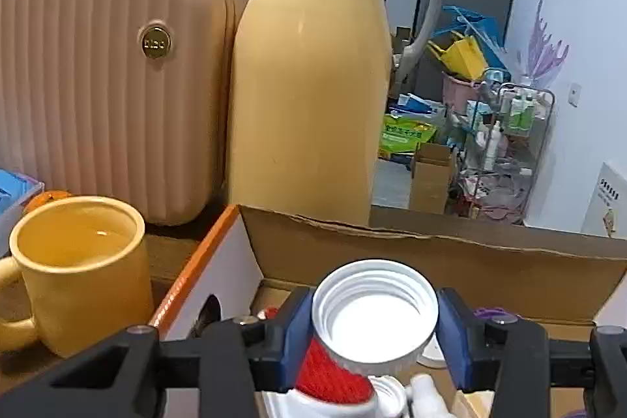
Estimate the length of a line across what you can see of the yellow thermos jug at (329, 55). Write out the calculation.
Physical size ~ 14.8 cm
Edge pixels: (236, 35), (407, 72)
Apparent size = sqrt((407 - 236)**2 + (72 - 35)**2) = 175 px
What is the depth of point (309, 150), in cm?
39.0
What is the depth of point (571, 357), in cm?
9.7
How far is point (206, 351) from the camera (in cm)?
8.7
